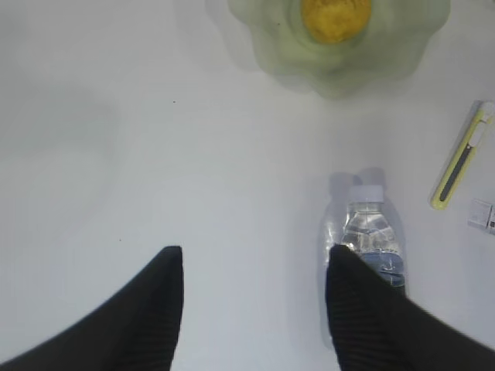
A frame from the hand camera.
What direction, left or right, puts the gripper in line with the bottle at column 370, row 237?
right
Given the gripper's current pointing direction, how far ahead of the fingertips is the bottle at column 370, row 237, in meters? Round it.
0.22
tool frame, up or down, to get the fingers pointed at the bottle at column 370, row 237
down
